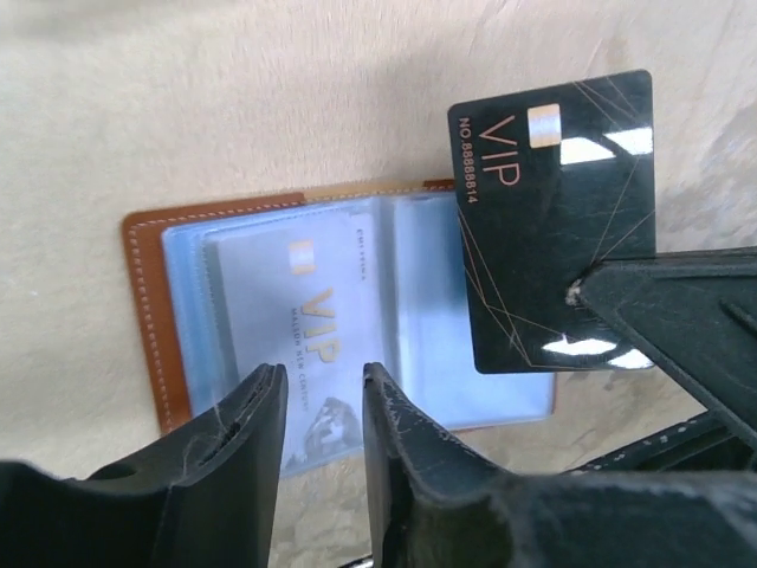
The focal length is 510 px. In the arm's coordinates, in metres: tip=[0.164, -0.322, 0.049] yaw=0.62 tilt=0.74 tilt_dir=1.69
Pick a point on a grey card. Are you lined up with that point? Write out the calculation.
Grey card: at (296, 314)
Spot straight below the gripper: (293, 347)
Error right in the image ≈ 0.001 m
Error up in the image ≈ 0.012 m
Image right, in the arm's axes = (cos(yaw), sin(yaw)) = (cos(0.62), sin(0.62)) = (0.814, 0.581)
Image up, in the arm's axes = (-sin(yaw), cos(yaw)) = (-0.581, 0.814)
Move = error right × image right + error up × image up = 0.001 × (0.814, 0.581) + 0.012 × (-0.581, 0.814) = (-0.006, 0.010) m
New position = tip + move = (0.164, -0.322) + (-0.006, 0.010) = (0.158, -0.312) m
Distance to move = √((-0.006)² + 0.010²) = 0.012 m
Lined up (within 0.02 m)? 0.012 < 0.02, so yes
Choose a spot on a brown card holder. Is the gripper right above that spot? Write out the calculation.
Brown card holder: at (150, 296)
Spot straight below the gripper: (293, 347)
Error right in the image ≈ -0.044 m
Error up in the image ≈ 0.021 m
Image right, in the arm's axes = (cos(yaw), sin(yaw)) = (cos(0.62), sin(0.62)) = (0.814, 0.581)
Image up, in the arm's axes = (-sin(yaw), cos(yaw)) = (-0.581, 0.814)
Move = error right × image right + error up × image up = -0.044 × (0.814, 0.581) + 0.021 × (-0.581, 0.814) = (-0.048, -0.008) m
New position = tip + move = (0.164, -0.322) + (-0.048, -0.008) = (0.116, -0.330) m
Distance to move = √((-0.048)² + (-0.008)²) = 0.049 m
Lined up (within 0.02 m)? 0.049 ≥ 0.02, so no
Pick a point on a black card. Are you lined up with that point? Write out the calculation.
Black card: at (554, 219)
Spot straight below the gripper: (293, 347)
Error right in the image ≈ 0.063 m
Error up in the image ≈ 0.045 m
Image right, in the arm's axes = (cos(yaw), sin(yaw)) = (cos(0.62), sin(0.62)) = (0.814, 0.581)
Image up, in the arm's axes = (-sin(yaw), cos(yaw)) = (-0.581, 0.814)
Move = error right × image right + error up × image up = 0.063 × (0.814, 0.581) + 0.045 × (-0.581, 0.814) = (0.025, 0.073) m
New position = tip + move = (0.164, -0.322) + (0.025, 0.073) = (0.189, -0.249) m
Distance to move = √(0.025² + 0.073²) = 0.077 m
Lined up (within 0.02 m)? 0.077 ≥ 0.02, so no
